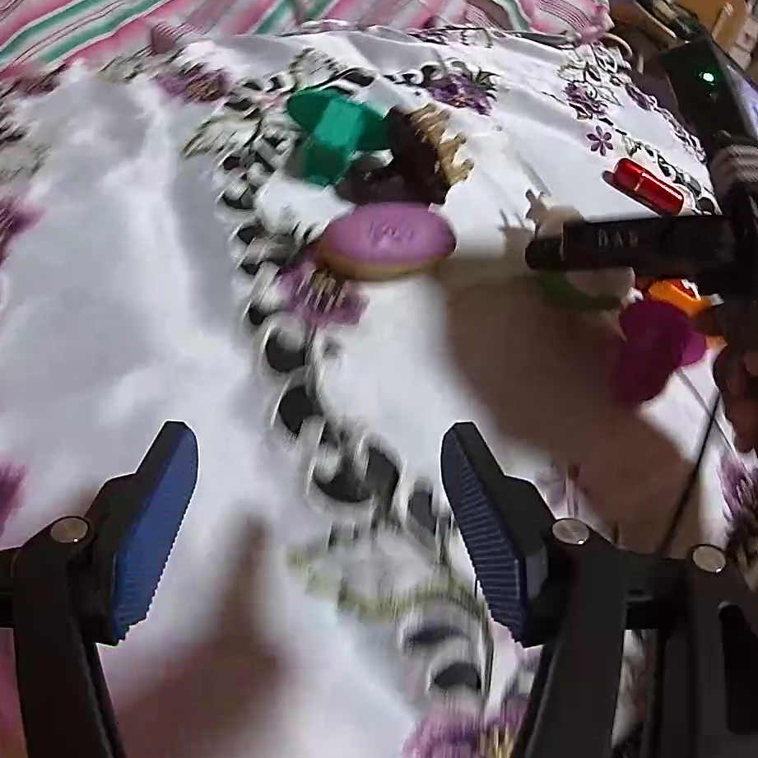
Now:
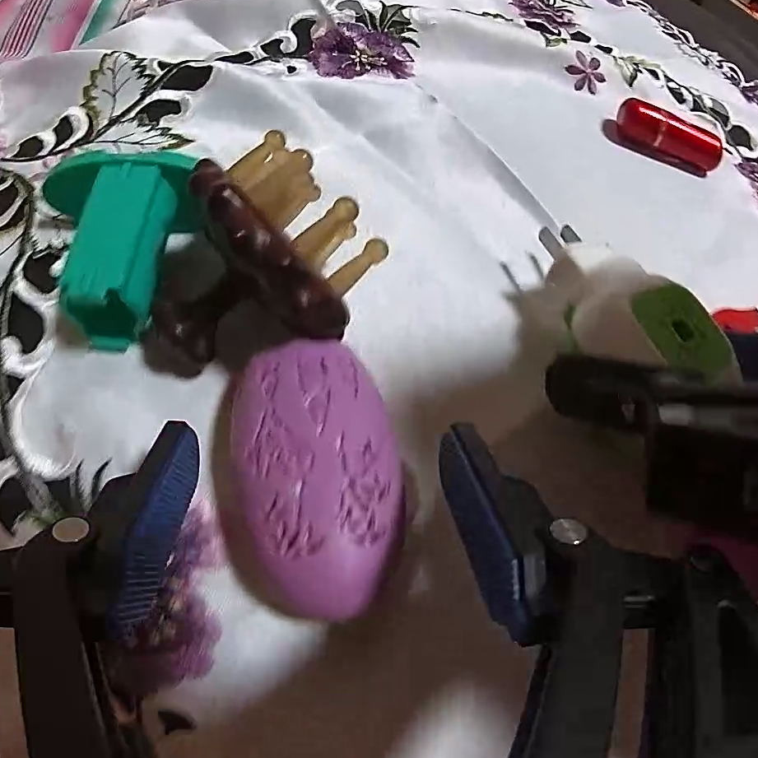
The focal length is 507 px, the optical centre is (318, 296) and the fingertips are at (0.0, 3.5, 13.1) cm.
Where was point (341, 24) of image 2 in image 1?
[452, 75]
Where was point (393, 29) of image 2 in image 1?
[483, 86]
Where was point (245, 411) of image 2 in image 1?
[381, 221]
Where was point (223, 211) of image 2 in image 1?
[411, 124]
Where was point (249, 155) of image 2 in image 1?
[420, 109]
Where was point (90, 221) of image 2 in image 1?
[327, 118]
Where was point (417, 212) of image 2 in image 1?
[477, 176]
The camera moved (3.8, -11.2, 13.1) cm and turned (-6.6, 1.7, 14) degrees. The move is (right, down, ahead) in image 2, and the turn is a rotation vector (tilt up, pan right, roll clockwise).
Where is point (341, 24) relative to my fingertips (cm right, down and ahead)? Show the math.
Same point in image 1: (452, 75)
Lens distortion: too large to triangulate
Depth ≈ 25.9 cm
Right of the camera ≈ 1.3 cm
Down from the camera ≈ -15.5 cm
Offset = (right, down, depth) − fingertips = (1.3, -15.5, 25.9) − (0.0, 3.5, 13.1) = (1.3, -19.0, 12.8) cm
Between the fingers? no
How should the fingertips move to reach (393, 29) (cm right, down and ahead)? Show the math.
Same point in image 1: (483, 86)
Lens distortion: too large to triangulate
Depth ≈ 26.1 cm
Right of the camera ≈ 4.4 cm
Down from the camera ≈ -15.4 cm
Offset = (right, down, depth) − fingertips = (4.4, -15.4, 26.1) − (0.0, 3.5, 13.1) = (4.4, -18.9, 13.0) cm
Between the fingers? no
